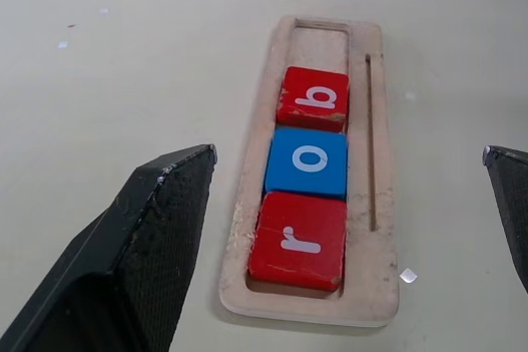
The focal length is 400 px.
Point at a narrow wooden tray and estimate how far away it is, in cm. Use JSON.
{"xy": [347, 48], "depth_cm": 22.4}
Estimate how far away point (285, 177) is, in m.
0.156
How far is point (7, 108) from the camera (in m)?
0.180
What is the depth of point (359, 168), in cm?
16.8
